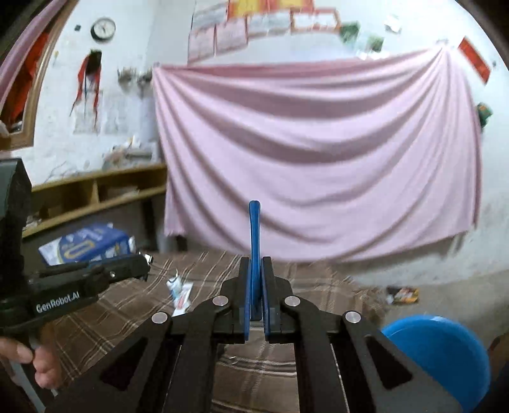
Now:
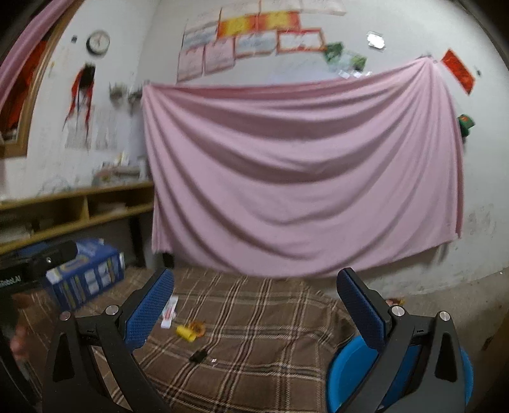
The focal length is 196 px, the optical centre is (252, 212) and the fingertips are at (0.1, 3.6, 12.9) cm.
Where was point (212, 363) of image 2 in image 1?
[230, 361]
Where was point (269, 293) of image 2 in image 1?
[293, 280]
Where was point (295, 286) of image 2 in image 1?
[320, 272]
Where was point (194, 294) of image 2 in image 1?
[210, 281]
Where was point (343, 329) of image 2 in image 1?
[372, 319]
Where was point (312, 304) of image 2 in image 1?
[339, 292]
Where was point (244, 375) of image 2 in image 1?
[267, 375]
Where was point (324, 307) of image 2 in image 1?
[352, 296]
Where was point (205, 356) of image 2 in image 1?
[222, 352]
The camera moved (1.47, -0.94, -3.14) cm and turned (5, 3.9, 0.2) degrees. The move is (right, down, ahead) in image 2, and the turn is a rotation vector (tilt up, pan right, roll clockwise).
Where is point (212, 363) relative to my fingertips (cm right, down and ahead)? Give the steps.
Match in image 1: (230, 361)
Lens distortion: too large to triangulate
Estimated depth ≈ 17.5 cm
Right of the camera ≈ -4.7 cm
Down from the camera ≈ 17.8 cm
Offset = (right, down, depth) - fingertips = (-4.7, 17.8, 17.5) - (0.1, 3.6, 12.9) = (-4.8, 14.2, 4.6) cm
Would the fingertips close on that exact spot? no
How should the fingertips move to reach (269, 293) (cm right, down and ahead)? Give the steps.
Match in image 1: (293, 280)
Lens distortion: too large to triangulate
Estimated depth ≈ 29.0 cm
Right of the camera ≈ 2.7 cm
Down from the camera ≈ 12.9 cm
Offset = (right, down, depth) - fingertips = (2.7, 12.9, 29.0) - (0.1, 3.6, 12.9) = (2.6, 9.3, 16.1) cm
Would the fingertips close on that exact spot? no
